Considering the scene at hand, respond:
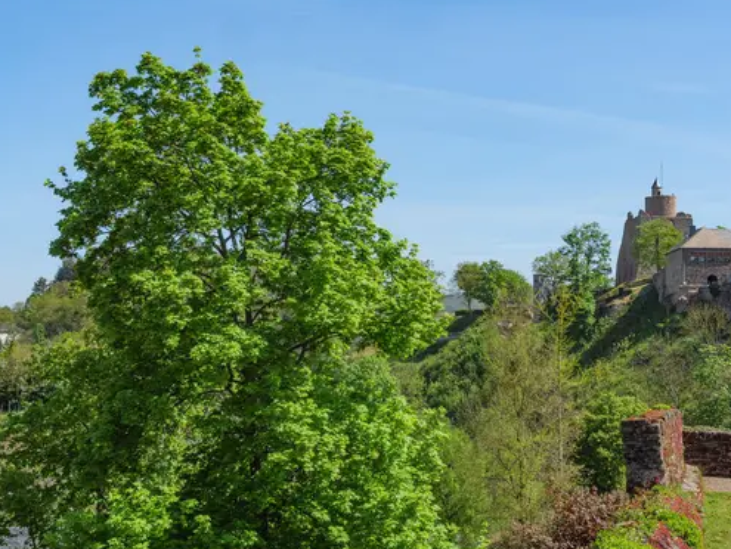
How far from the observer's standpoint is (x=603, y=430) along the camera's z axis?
2970 centimetres

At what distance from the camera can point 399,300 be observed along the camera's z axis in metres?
16.4

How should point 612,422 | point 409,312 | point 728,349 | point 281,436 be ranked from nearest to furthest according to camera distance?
point 281,436 → point 409,312 → point 612,422 → point 728,349

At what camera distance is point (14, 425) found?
1603 cm

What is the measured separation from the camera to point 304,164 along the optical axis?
1623cm

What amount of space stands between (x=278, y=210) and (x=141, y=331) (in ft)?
11.3

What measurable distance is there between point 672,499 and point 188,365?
9.79m

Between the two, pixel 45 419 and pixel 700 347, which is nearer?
pixel 45 419

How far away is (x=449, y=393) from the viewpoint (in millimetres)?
60047

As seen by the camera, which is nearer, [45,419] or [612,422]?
[45,419]

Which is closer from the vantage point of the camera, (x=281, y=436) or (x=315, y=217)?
(x=281, y=436)

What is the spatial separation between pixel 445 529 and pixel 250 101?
9.77 m

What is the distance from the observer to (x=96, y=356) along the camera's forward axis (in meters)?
17.1

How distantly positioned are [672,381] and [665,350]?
12.8 meters

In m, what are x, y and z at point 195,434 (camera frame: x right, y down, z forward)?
(-3.53, 3.33, 16.82)

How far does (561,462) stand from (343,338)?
15921 millimetres

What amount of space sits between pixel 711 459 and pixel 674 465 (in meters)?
4.93

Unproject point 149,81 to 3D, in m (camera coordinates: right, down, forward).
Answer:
(-4.65, -4.15, 17.39)

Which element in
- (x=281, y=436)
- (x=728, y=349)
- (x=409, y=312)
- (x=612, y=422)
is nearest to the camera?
(x=281, y=436)

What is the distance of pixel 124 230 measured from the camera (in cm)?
1566

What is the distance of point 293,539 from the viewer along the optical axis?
49.9 feet

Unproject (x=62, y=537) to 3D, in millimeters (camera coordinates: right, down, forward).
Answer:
(-5030, 4378, 13404)

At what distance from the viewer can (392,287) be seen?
55.2ft
